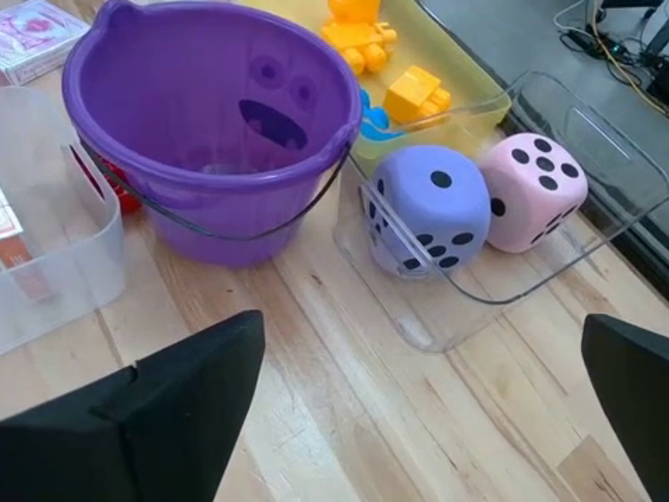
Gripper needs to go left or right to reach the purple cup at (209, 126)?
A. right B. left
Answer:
B. left
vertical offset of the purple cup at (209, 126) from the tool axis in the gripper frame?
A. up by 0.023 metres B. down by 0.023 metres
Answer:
A. up by 0.023 metres
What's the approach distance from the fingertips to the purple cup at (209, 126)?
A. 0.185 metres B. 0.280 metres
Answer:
B. 0.280 metres
